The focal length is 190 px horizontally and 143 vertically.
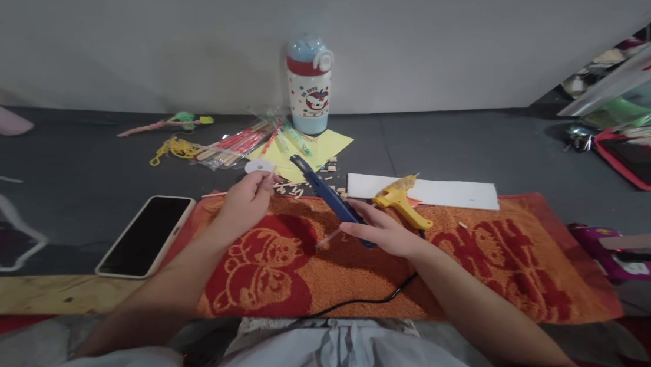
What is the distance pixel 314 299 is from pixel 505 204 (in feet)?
1.318

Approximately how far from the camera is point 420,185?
1.165 feet

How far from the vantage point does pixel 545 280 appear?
275 millimetres

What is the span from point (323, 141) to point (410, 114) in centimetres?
26.7

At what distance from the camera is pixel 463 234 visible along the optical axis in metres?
0.313

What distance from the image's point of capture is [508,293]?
0.261 meters

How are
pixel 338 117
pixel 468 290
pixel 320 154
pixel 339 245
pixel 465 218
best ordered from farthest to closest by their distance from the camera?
pixel 338 117
pixel 320 154
pixel 465 218
pixel 339 245
pixel 468 290

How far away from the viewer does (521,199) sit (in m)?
0.363

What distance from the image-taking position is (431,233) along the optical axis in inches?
12.22

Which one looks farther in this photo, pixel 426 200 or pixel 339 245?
pixel 426 200

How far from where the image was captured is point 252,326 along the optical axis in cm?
29.6

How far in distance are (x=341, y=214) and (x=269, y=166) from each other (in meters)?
0.187

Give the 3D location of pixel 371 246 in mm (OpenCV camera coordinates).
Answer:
(55, 100, 218)

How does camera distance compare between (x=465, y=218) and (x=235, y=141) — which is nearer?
(x=465, y=218)

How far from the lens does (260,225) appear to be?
30.9 cm

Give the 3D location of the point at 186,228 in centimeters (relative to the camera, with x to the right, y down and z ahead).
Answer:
(-23.6, 10.1, 29.9)

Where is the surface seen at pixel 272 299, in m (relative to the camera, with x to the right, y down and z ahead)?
(-0.075, 0.216, 0.241)

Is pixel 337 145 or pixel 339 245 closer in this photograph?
pixel 339 245

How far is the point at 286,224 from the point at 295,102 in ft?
0.999

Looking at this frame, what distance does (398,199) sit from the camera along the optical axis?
328mm

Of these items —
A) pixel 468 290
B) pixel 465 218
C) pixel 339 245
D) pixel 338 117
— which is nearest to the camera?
pixel 468 290

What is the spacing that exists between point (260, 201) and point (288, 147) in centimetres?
22.3

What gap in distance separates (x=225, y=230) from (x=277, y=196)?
0.463 ft
